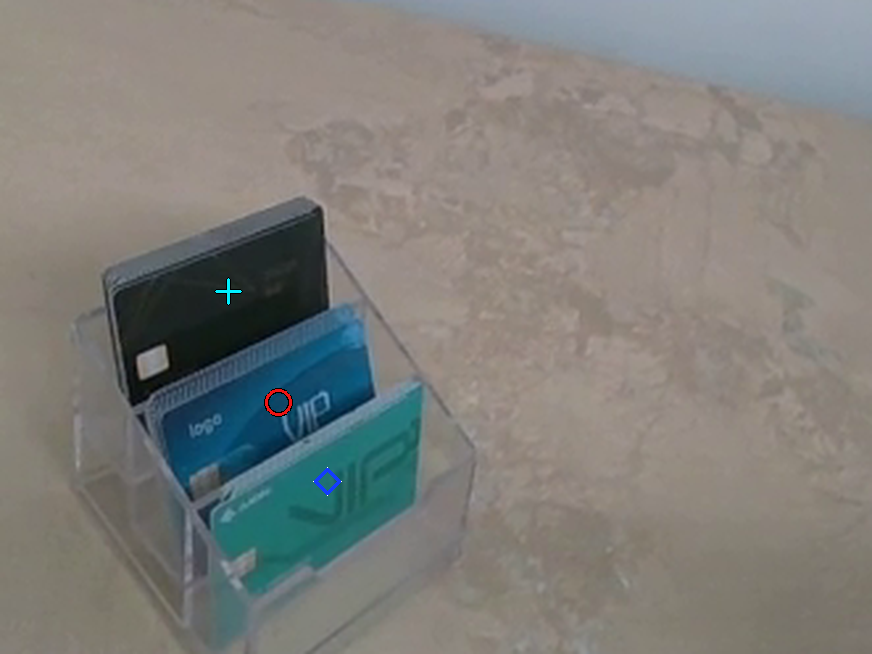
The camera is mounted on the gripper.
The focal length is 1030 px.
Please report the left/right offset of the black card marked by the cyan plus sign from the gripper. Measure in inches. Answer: left by 1.9
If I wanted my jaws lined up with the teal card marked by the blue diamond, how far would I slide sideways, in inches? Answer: left by 0.6
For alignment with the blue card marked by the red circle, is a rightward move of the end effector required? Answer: Nope.
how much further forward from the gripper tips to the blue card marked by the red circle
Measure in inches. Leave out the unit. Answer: 8.3
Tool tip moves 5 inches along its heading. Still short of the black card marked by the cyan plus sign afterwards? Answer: Yep.
